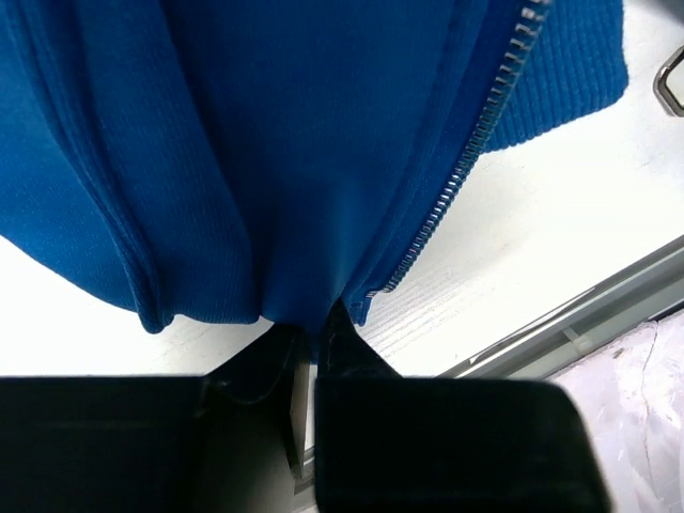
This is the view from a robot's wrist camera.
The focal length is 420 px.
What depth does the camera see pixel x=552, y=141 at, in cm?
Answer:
13.9 centimeters
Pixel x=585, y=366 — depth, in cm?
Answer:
21.4 centimeters
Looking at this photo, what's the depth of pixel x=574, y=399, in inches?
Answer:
9.1 inches
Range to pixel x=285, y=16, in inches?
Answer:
3.2 inches
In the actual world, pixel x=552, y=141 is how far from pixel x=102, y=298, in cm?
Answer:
14.3 centimeters
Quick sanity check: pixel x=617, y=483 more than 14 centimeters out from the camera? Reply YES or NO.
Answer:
YES
